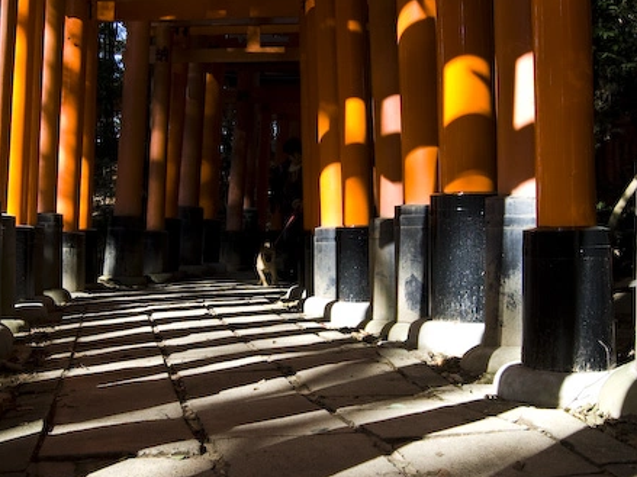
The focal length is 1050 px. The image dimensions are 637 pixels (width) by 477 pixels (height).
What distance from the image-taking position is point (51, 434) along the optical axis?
4697 millimetres

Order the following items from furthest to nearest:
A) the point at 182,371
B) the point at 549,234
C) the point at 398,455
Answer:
1. the point at 182,371
2. the point at 549,234
3. the point at 398,455

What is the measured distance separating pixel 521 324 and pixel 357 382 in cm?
102

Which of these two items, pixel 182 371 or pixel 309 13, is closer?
pixel 182 371

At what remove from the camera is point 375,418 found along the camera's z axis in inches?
197

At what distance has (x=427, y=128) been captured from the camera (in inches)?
329

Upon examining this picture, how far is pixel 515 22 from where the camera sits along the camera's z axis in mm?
6483

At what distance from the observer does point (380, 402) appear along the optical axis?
18.0 feet

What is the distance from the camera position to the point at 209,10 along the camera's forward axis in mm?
17082

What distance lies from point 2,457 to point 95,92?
14.3m

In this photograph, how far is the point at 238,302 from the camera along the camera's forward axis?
13.5 metres

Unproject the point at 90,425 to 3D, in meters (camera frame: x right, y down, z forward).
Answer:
(-1.08, 0.89, 4.90)

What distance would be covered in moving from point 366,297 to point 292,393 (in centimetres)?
439

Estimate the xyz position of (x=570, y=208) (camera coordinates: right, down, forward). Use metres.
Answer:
(1.27, -0.15, 5.37)

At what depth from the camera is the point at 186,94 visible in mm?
23568

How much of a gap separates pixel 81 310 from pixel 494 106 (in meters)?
6.30

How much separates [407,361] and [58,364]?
239 cm

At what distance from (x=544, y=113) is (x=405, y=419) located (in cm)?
177

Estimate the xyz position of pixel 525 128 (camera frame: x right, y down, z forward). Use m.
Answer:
(1.26, -0.67, 6.45)

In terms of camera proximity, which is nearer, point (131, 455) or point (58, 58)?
point (131, 455)

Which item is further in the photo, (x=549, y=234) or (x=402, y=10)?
(x=402, y=10)

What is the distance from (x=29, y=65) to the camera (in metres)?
11.9

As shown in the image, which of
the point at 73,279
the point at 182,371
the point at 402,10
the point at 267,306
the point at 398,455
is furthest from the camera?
the point at 73,279
